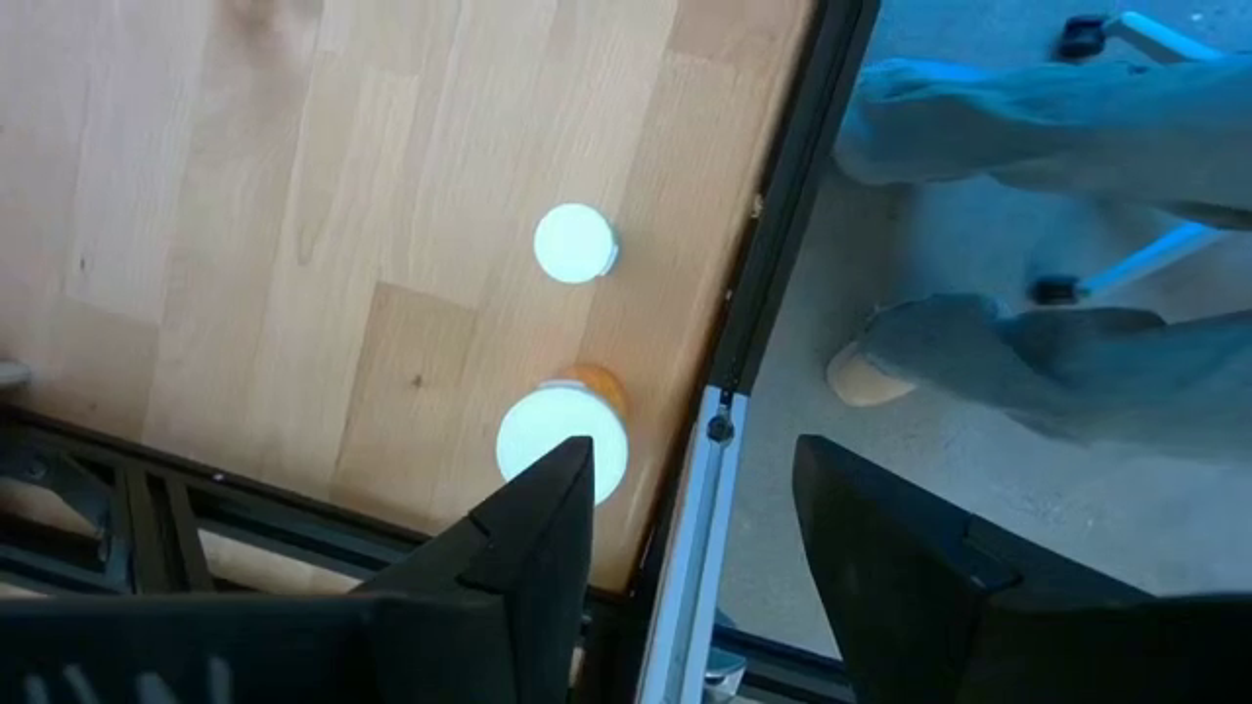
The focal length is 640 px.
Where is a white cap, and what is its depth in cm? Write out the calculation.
Position in the image: (576, 243)
Edges: (535, 243), (615, 243)
Apparent size = 615 - 535 = 80 px
True size: about 2.7 cm
Distance = focal length * true size / apparent size = 640 * 2.7 / 80 = 21.6 cm
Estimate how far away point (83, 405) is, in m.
0.296
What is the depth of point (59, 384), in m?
0.295
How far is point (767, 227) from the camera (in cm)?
26.5
